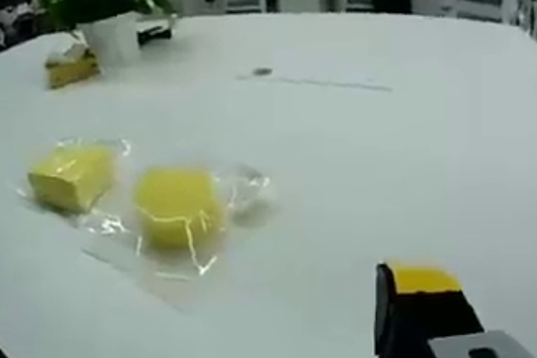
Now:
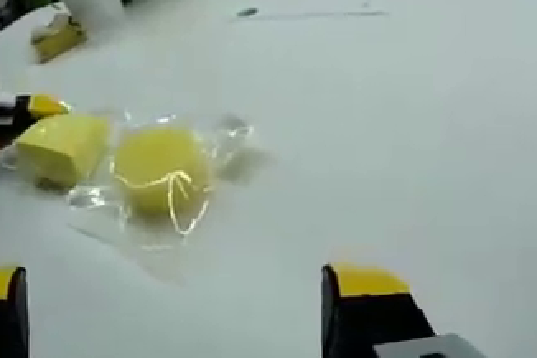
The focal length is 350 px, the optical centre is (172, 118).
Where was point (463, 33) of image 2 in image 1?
[463, 110]
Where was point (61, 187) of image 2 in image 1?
[64, 211]
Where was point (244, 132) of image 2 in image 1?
[261, 182]
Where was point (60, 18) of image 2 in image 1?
[77, 48]
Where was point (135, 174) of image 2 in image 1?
[156, 207]
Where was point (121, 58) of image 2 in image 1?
[135, 97]
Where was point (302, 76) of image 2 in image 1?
[313, 137]
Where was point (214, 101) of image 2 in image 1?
[230, 150]
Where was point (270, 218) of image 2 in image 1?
[282, 261]
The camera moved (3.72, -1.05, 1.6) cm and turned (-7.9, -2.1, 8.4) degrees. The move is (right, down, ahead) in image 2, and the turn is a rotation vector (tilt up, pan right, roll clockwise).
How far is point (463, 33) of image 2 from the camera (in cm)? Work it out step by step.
In image 1: (463, 110)
Lens distortion: too large to triangulate
Depth ~ 32.1 cm
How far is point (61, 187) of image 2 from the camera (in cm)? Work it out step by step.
In image 1: (64, 211)
Lens distortion: too large to triangulate
Depth ~ 37.0 cm
